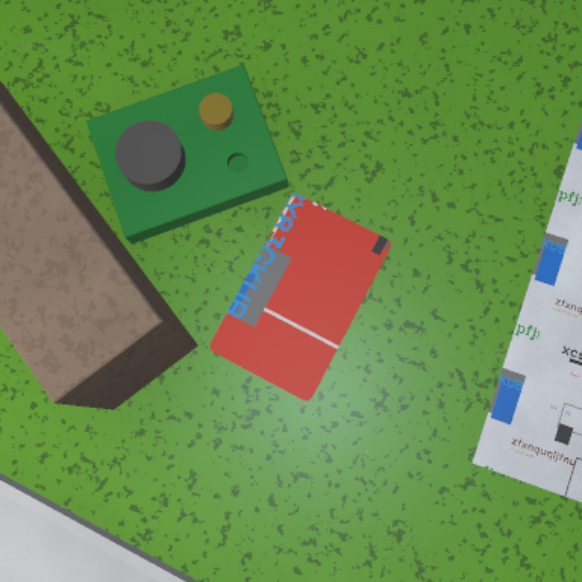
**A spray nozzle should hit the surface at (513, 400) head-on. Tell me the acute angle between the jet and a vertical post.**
0 deg

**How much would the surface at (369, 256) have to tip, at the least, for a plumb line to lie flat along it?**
90 deg

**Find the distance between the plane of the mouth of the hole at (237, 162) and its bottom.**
0.5 centimeters

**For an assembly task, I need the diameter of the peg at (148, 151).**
3.1 centimeters

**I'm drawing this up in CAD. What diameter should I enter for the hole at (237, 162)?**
1.0 centimeters

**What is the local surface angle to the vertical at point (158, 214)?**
89 deg

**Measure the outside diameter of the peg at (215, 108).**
1.6 centimeters

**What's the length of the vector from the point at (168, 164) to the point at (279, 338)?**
9.5 centimeters

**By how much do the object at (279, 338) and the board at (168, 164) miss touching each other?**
0.4 centimeters

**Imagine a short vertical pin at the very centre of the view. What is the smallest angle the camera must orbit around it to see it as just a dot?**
10 deg

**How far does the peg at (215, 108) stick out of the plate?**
0.8 centimeters

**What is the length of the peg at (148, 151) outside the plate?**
1.2 centimeters

